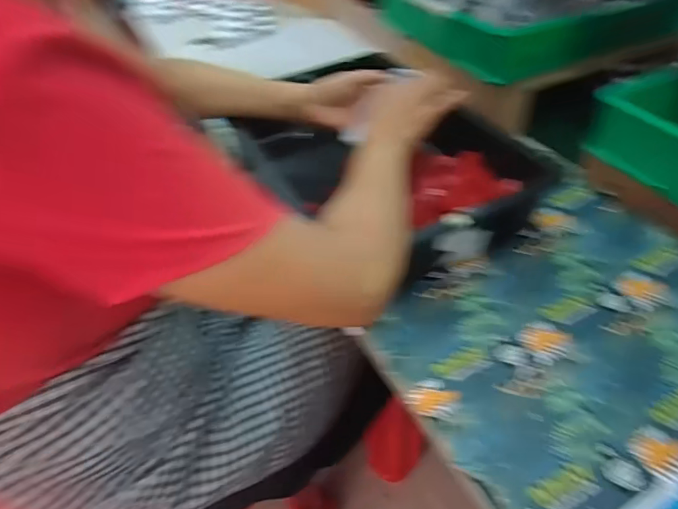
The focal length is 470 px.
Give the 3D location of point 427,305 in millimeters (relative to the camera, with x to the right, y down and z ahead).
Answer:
(101, 59, 529)

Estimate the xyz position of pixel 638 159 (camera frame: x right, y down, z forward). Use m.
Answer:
(0.366, -0.114, 0.569)

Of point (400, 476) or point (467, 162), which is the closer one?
point (467, 162)

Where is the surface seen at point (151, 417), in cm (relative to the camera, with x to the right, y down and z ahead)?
(-17.7, 15.5, 44.3)

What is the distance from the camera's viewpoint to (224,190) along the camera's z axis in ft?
1.02

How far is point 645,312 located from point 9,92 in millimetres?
580

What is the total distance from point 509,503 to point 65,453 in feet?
1.24

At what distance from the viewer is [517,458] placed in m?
0.40

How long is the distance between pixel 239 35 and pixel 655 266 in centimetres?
99.6

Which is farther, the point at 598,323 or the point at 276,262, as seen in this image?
the point at 598,323

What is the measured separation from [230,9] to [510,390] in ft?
3.75

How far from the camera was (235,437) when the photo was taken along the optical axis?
20.33 inches

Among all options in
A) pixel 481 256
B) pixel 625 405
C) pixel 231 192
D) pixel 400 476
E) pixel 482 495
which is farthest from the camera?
pixel 400 476

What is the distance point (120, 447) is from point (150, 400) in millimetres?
47

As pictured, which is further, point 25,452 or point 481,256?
point 481,256

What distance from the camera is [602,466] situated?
386 mm

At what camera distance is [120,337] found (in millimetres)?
410

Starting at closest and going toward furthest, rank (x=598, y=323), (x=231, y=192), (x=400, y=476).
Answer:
(x=231, y=192) → (x=598, y=323) → (x=400, y=476)

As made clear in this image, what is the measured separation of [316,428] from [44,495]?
32.2 cm

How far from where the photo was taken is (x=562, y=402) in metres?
0.43

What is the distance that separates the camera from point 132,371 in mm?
429

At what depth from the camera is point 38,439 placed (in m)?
0.39

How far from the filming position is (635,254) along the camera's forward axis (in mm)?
574
